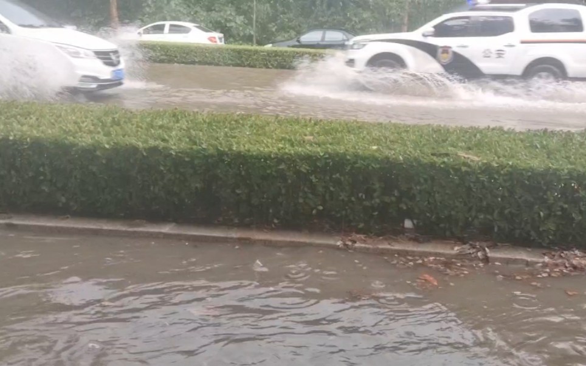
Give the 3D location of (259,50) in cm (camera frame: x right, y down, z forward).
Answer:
(-103, -410, 1973)

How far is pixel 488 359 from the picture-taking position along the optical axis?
12.0 feet

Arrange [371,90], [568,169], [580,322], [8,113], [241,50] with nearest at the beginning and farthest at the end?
[580,322], [568,169], [8,113], [371,90], [241,50]

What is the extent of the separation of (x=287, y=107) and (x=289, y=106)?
0.30 ft

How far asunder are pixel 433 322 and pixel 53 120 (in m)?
3.94

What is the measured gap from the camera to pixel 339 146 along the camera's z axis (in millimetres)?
5297

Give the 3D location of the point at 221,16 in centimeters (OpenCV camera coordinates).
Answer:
(-315, -734, 2809)

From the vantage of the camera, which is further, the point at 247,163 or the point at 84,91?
the point at 84,91

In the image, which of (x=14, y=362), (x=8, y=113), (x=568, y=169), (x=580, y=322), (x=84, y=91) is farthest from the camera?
(x=84, y=91)

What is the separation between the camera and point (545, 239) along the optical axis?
197 inches

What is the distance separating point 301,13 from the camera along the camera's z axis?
92.6 feet

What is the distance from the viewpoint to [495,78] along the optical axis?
44.2ft

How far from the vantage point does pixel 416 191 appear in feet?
16.4

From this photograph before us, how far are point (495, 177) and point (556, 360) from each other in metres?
1.64

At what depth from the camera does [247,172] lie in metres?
5.14

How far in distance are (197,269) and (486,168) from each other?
235 cm

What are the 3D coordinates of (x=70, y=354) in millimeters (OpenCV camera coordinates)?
(-1245, 959, 3564)

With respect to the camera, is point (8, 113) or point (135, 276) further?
point (8, 113)

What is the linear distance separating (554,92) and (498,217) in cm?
959

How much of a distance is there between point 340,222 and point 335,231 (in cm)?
9

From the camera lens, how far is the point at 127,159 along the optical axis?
5.21 metres

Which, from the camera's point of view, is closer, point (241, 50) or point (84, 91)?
point (84, 91)

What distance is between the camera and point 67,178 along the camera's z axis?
530 centimetres
